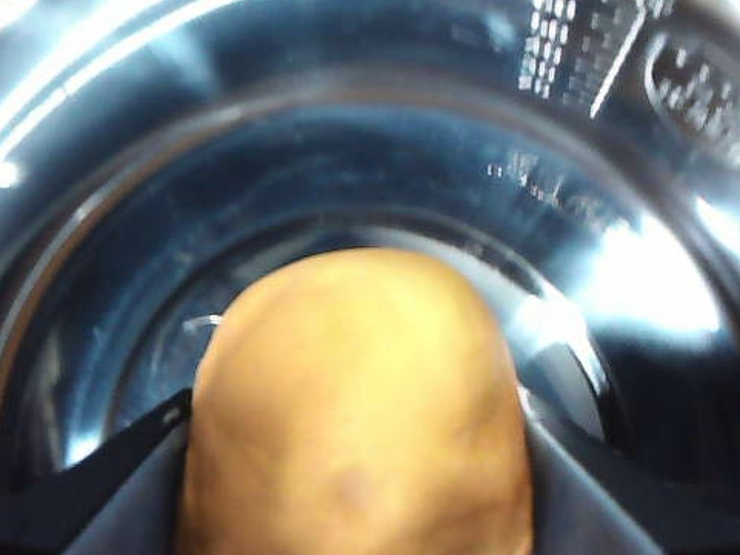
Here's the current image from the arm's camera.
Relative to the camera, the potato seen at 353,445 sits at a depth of 8.7 centimeters.
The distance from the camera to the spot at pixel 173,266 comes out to 16.1 centimeters.
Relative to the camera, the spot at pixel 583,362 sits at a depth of 15.6 centimeters.
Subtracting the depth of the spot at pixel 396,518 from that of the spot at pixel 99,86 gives 4.5 centimeters.
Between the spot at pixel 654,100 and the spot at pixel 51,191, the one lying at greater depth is the spot at pixel 51,191.
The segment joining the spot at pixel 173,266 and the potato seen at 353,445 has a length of 8.9 centimeters.
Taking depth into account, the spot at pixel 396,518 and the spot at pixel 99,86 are 9.7 centimeters apart.
